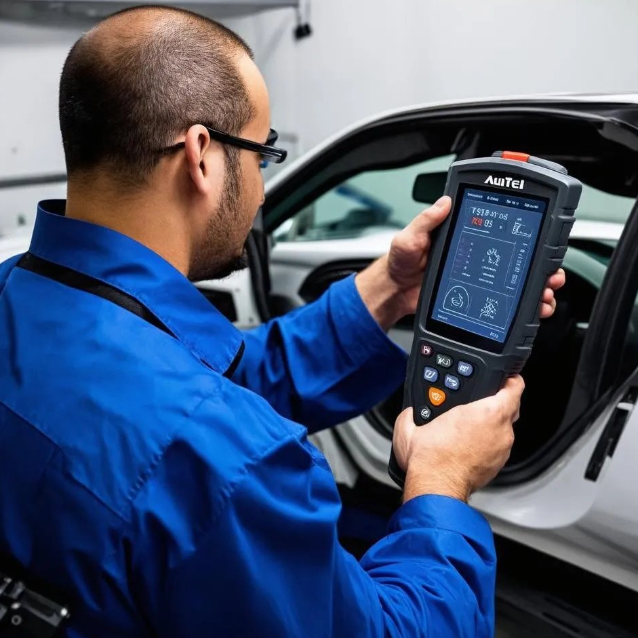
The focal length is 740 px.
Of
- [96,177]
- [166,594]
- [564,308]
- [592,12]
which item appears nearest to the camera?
[166,594]

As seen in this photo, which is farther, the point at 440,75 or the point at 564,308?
the point at 440,75

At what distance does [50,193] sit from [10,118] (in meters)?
0.35

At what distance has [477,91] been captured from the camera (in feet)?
9.53

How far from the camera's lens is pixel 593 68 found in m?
2.59

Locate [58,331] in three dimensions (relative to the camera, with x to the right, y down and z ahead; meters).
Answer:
(-0.26, 0.01, 0.74)

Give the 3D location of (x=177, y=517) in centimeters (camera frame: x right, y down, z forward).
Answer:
(-13, 18, 66)

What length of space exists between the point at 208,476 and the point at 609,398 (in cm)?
76

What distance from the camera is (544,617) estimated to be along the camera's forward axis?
1307mm

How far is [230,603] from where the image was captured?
67cm

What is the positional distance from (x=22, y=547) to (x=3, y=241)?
1.36 meters

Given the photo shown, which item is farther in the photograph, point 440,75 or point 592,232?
point 440,75

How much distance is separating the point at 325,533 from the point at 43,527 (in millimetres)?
263

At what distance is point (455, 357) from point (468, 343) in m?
0.03

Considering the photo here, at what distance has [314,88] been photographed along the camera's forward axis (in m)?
3.53

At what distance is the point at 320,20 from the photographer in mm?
3400

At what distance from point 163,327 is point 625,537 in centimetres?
76

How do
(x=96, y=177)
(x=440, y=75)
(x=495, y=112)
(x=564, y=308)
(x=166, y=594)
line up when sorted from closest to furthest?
1. (x=166, y=594)
2. (x=96, y=177)
3. (x=495, y=112)
4. (x=564, y=308)
5. (x=440, y=75)

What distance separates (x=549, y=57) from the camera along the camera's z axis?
269 centimetres

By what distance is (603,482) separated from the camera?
1110 mm

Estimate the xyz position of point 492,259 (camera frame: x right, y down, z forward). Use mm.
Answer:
(232, -80, 986)

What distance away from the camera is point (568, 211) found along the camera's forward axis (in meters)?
0.91

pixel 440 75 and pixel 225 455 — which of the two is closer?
pixel 225 455
